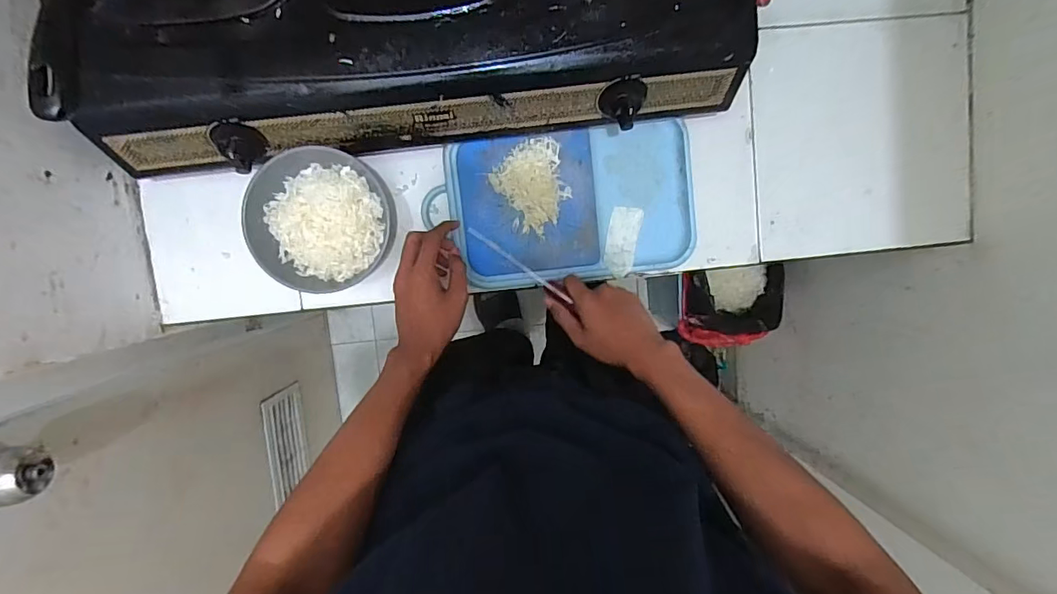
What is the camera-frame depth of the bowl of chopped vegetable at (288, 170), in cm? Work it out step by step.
Opposite edges: (241, 219), (396, 219)
Actual size across the view ≈ 18.4 cm
Size in the image = 396 - 241 = 155 px
Focal length ≈ 490 px
Distance = focal length × actual size / size in the image = 490 × 18.4 / 155 = 58.2 cm
